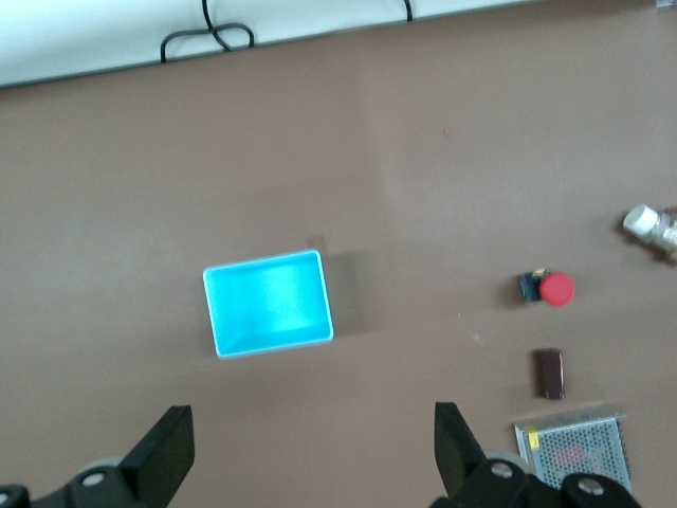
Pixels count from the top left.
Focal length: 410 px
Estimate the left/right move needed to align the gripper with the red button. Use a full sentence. Measured left/right from the fingertips, the red button sits 25.9 cm to the right.
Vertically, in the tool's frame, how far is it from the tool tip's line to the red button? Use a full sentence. The gripper's vertical error to the red button, expressed in its own frame, is 0.1 cm up.
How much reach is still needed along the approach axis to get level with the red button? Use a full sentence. The red button lies ahead of the gripper tips, along the gripper axis, by 30.8 cm.
